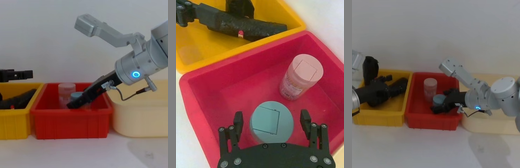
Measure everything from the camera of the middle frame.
farther from camera: the garbage bag at pixel column 255, row 26 than the surface at column 219, row 109? Return a boolean.
true

i need the depth for the surface at column 316, row 76
(in mm)
The surface at column 316, row 76 is at a depth of 194mm.

Please compute the straight-line distance between the garbage bag at pixel column 255, row 26 and the surface at column 316, row 76. (in mm)
The real-world distance between the garbage bag at pixel column 255, row 26 and the surface at column 316, row 76 is approximately 167mm.

